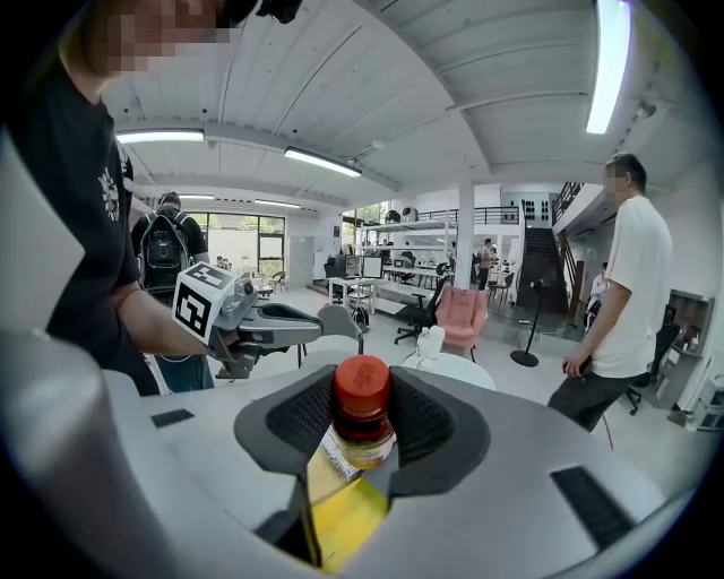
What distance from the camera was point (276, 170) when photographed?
284.6 centimetres

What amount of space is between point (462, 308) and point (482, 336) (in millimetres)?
975

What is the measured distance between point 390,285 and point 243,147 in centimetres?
360.8

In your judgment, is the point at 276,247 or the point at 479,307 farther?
the point at 276,247

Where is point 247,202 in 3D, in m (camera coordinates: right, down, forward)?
(-3.965, -2.826, 4.889)

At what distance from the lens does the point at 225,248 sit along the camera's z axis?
483.8cm

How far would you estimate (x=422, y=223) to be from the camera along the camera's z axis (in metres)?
2.758

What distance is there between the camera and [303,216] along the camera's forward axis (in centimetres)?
582.5

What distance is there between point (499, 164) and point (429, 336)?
3058 mm

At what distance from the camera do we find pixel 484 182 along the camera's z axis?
2.316 meters

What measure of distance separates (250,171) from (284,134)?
154.6 cm

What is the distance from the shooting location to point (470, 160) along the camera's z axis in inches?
83.73

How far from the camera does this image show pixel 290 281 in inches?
233.18

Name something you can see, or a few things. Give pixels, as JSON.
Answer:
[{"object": "bottle", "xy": [360, 416]}, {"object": "yellow box", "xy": [346, 515]}]

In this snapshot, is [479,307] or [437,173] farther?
[437,173]

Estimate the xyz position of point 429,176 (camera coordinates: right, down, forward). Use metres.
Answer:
(1.330, -2.188, 2.998)

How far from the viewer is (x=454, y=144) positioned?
1.828 metres
